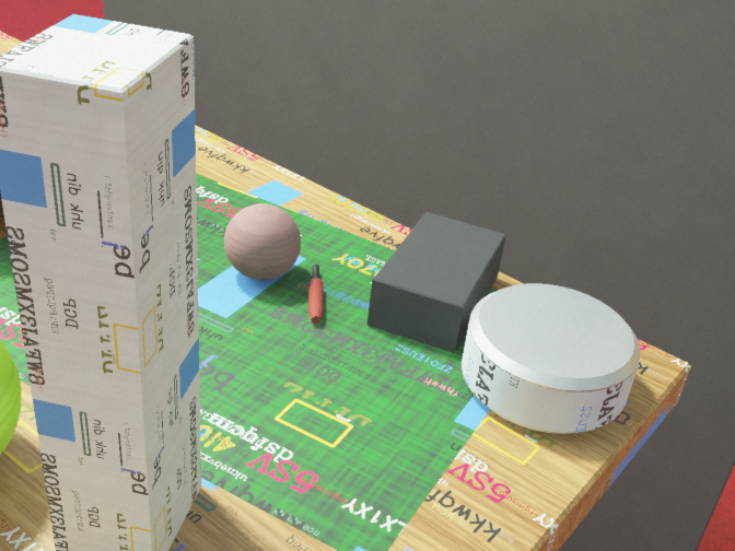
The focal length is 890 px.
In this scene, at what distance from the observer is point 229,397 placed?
16.62 inches

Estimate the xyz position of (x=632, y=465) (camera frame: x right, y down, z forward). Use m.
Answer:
(0.282, 0.202, 0.931)

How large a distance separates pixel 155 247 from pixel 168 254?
0.040ft

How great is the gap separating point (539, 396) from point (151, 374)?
19.0cm

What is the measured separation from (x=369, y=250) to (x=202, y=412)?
17.1 centimetres

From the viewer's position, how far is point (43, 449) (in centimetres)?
30.8

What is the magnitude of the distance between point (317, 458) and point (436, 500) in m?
0.056

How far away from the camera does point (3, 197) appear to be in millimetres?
254

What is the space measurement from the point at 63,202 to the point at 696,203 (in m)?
0.645

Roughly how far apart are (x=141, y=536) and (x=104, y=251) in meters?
0.120

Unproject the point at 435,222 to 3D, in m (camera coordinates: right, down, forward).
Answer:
(0.040, -0.031, 0.518)

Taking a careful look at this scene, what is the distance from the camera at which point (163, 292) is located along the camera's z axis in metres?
0.285

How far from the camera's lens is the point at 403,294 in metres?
0.459

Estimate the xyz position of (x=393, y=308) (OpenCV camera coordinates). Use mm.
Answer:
(14, 18, 466)

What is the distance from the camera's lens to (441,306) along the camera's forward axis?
0.453m

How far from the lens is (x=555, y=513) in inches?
14.91

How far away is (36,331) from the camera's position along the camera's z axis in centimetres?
27.9

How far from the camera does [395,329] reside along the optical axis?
0.472 meters
